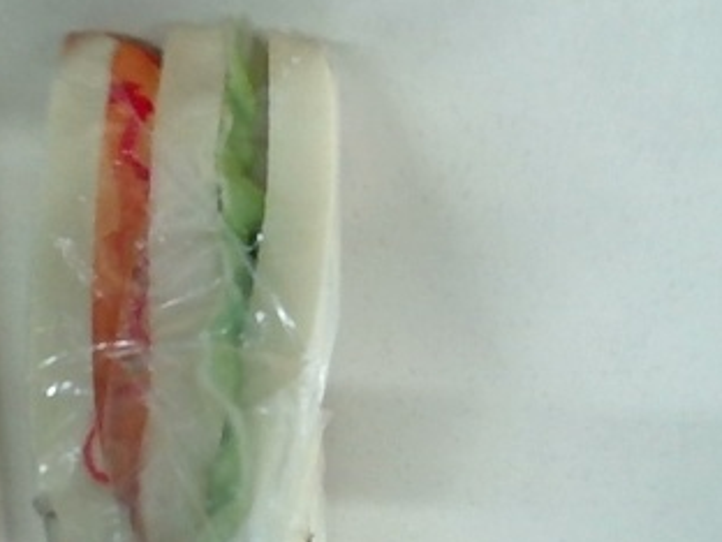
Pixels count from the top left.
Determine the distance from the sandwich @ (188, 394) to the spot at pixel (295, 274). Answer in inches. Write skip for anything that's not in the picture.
1.0 inches

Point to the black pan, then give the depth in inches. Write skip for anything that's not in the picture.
skip

